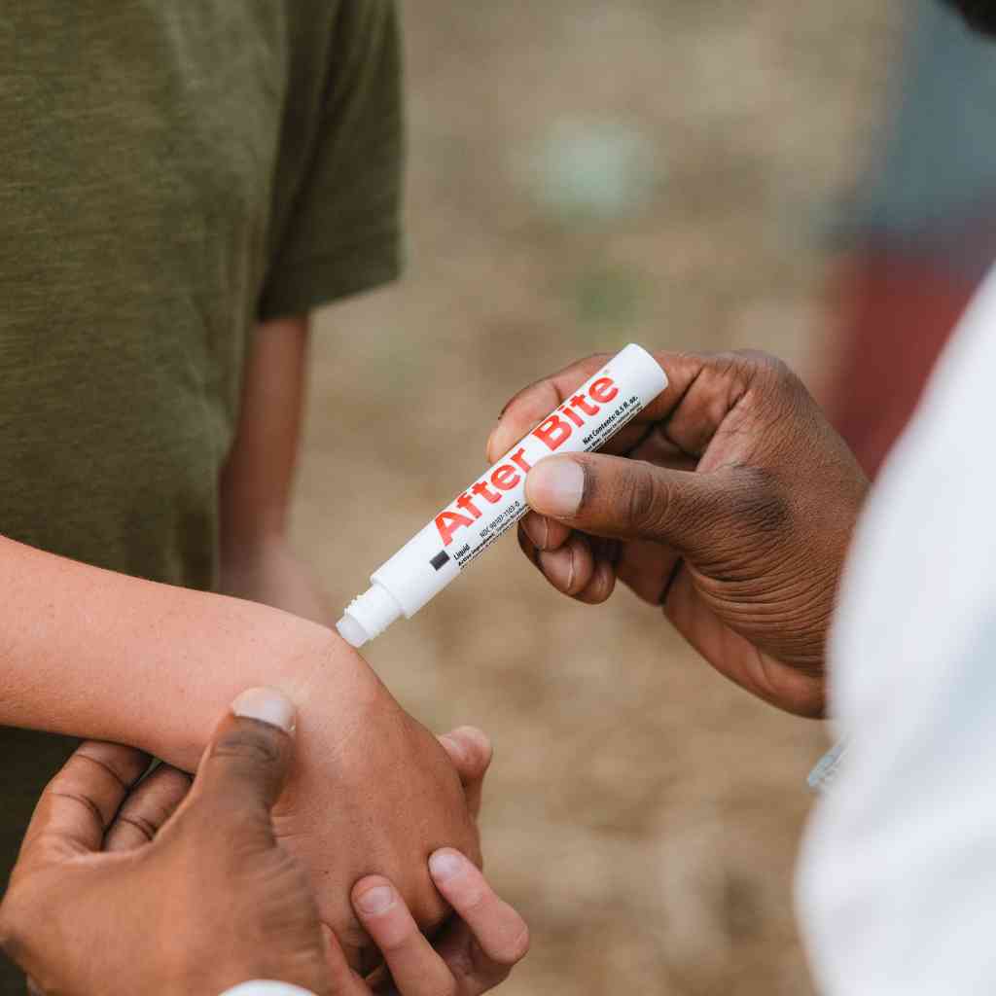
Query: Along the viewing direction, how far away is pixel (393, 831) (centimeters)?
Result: 44.6 centimeters
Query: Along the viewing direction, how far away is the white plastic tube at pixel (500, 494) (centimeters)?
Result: 47.3 centimeters
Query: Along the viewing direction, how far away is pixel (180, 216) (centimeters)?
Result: 48.0 centimeters
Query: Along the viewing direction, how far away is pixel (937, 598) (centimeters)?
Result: 34.6 centimeters
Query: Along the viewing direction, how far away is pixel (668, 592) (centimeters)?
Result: 56.3 centimeters
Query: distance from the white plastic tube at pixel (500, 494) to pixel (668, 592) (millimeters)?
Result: 108 millimeters
